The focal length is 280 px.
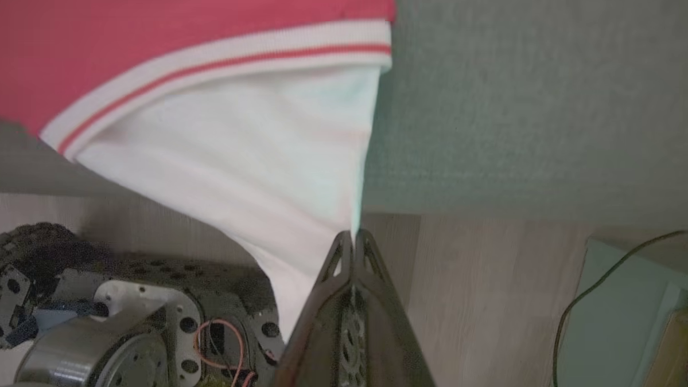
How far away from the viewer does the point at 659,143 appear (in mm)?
150

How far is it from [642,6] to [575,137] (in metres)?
0.072

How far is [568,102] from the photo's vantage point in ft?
0.502

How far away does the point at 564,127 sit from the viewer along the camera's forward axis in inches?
6.13

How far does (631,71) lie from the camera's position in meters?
0.146

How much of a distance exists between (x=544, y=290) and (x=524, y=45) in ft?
1.977

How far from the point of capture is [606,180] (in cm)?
15.7

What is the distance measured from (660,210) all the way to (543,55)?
0.379 ft

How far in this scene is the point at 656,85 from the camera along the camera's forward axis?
14.6 cm

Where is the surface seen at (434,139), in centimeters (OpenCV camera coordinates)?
(5.1, -3.0, 16.2)

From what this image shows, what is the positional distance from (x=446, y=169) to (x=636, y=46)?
0.116 meters

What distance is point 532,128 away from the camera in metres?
0.158

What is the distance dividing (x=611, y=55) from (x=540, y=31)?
0.133 ft

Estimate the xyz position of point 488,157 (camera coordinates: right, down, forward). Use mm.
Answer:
(83, -20, 163)

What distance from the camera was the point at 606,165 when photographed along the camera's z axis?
15.6 centimetres

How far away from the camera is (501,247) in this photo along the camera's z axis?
565mm

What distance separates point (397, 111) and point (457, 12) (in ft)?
0.182

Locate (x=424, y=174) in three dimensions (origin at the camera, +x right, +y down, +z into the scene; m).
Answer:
(0.047, -0.011, 0.165)
